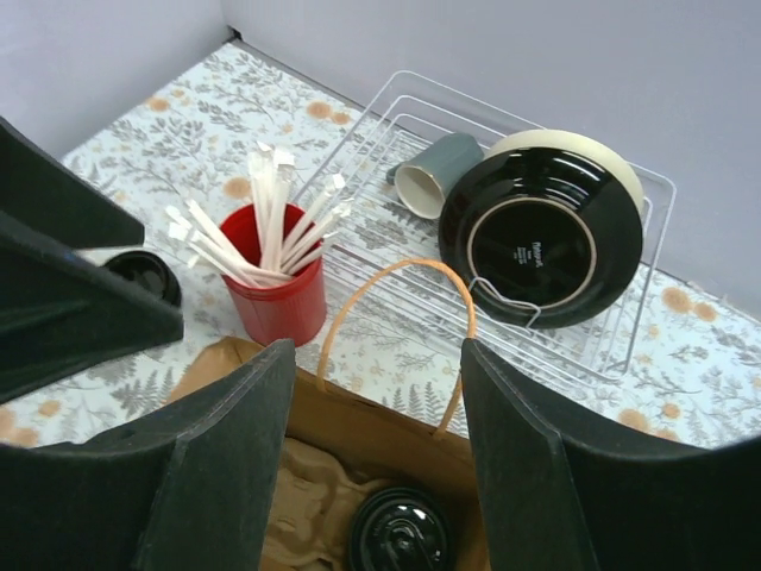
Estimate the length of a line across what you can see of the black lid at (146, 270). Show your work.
Real size ≈ 7.8 cm
Edges: (119, 256), (180, 289)
Size in pixels = √((180 − 119)² + (289 − 256)²) = 69 px
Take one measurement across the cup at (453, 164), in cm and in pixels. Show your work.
Real size ≈ 12.6 cm
Edges: (403, 201), (480, 145)
Size in pixels = √((480 − 403)² + (201 − 145)²) = 95 px
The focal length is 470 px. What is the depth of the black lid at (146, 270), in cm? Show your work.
Depth = focal length × real size ÷ size in pixels = 470 × 7.8 ÷ 69 = 53.1 cm
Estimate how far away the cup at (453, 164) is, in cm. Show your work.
Depth = focal length × real size ÷ size in pixels = 470 × 12.6 ÷ 95 = 62.3 cm
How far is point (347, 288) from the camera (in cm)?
61.5
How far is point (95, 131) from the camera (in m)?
0.750
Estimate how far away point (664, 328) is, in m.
0.619
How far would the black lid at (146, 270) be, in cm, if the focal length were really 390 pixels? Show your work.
Depth = focal length × real size ÷ size in pixels = 390 × 7.8 ÷ 69 = 44.1 cm
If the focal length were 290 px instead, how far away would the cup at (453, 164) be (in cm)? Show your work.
Depth = focal length × real size ÷ size in pixels = 290 × 12.6 ÷ 95 = 38.5 cm
